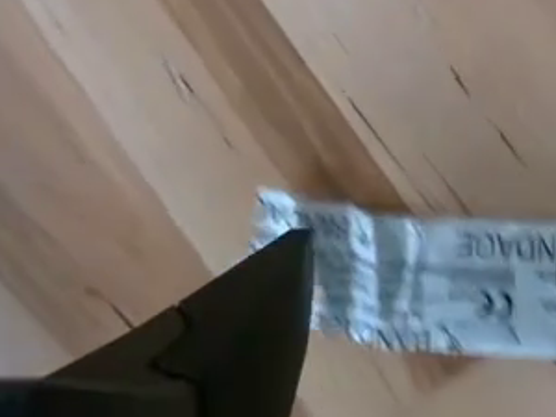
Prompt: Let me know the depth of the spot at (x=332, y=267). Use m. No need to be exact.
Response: 0.13

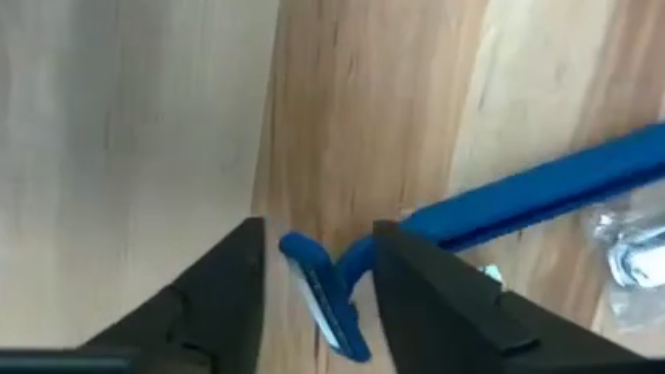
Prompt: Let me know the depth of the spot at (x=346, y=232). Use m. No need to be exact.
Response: 0.12

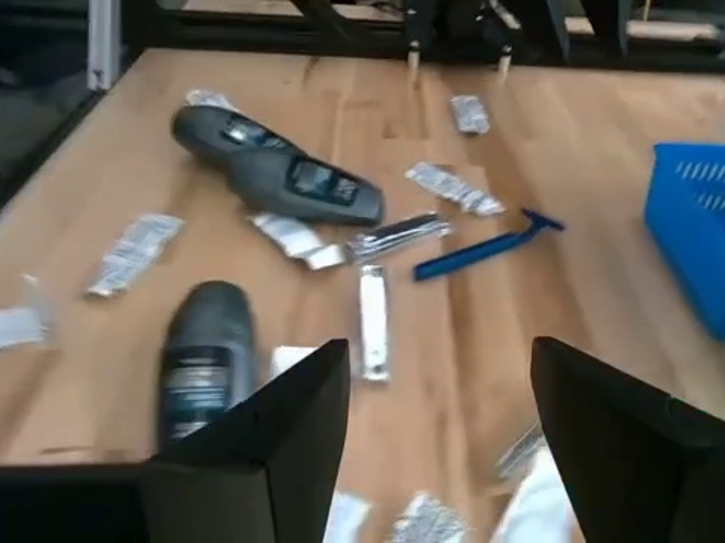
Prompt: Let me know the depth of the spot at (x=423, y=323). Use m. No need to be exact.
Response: 0.30

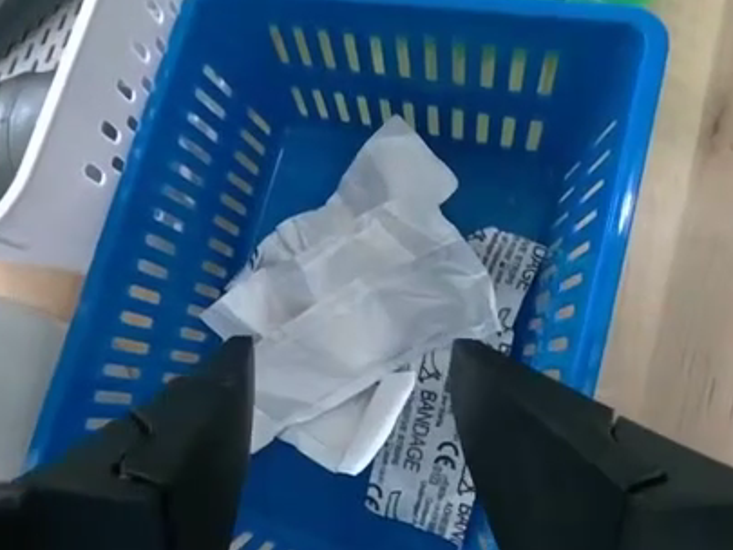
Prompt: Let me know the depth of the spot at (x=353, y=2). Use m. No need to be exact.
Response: 0.14

